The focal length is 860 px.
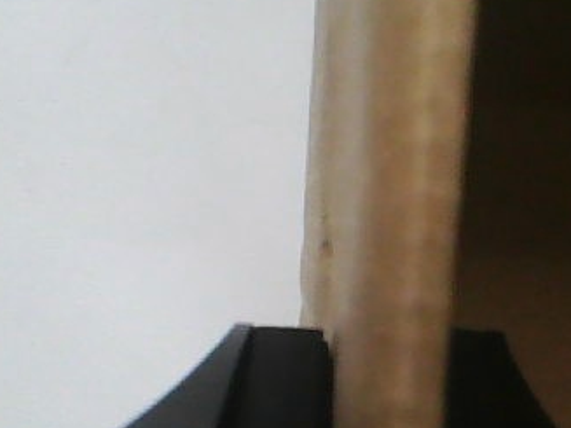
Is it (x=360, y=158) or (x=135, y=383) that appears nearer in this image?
(x=360, y=158)

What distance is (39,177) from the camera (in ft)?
1.297

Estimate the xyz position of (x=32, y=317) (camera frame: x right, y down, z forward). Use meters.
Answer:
(-0.111, 0.045, 0.392)

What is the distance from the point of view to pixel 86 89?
39.9 cm

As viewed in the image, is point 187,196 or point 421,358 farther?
point 187,196

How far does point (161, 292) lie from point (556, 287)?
17.6cm

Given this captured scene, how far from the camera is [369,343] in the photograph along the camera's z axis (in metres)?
0.082

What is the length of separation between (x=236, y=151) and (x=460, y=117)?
327mm

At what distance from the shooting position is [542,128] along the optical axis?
1.020ft

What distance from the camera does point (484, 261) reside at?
310mm

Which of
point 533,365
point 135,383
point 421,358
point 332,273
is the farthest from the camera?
point 135,383

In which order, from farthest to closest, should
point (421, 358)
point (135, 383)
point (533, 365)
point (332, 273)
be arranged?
point (135, 383)
point (533, 365)
point (332, 273)
point (421, 358)

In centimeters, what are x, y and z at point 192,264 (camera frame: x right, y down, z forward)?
(-4.2, 2.3, 39.4)

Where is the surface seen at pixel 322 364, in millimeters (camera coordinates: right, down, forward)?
(4, 18, 102)

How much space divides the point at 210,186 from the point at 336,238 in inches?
11.50

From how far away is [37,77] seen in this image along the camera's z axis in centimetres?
39.9

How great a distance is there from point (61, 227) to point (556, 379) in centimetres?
22.2

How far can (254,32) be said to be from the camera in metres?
0.402

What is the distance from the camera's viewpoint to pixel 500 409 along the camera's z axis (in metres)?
0.093

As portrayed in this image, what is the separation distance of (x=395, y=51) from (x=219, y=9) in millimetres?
341

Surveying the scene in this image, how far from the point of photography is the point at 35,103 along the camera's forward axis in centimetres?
39.8

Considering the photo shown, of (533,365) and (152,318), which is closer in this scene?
(533,365)

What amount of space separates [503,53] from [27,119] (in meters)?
0.214
